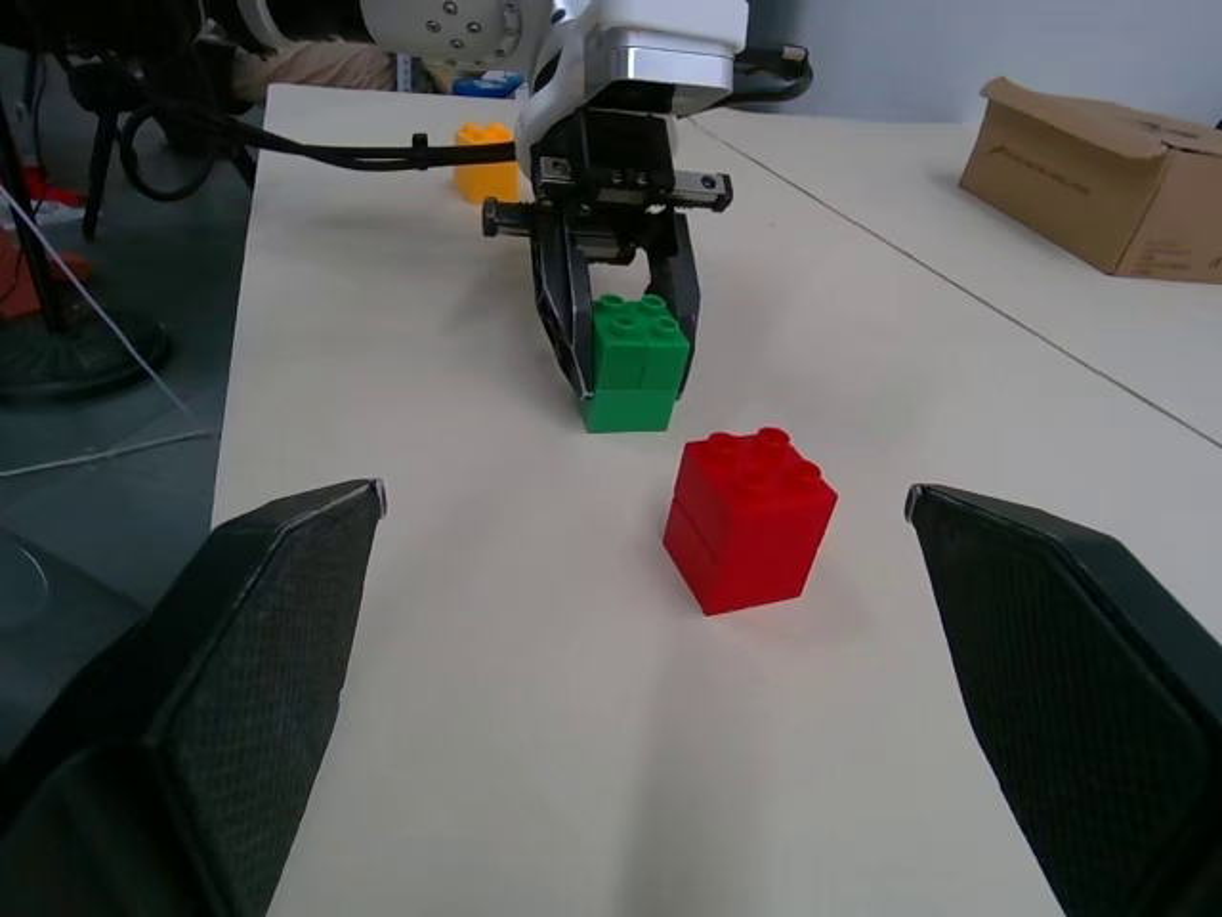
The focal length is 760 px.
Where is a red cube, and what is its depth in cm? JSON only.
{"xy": [753, 505], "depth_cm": 18.8}
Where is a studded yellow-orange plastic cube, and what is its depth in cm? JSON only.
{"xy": [482, 182], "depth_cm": 43.6}
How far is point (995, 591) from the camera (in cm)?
8.0
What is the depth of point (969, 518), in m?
0.087
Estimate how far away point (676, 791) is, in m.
0.161
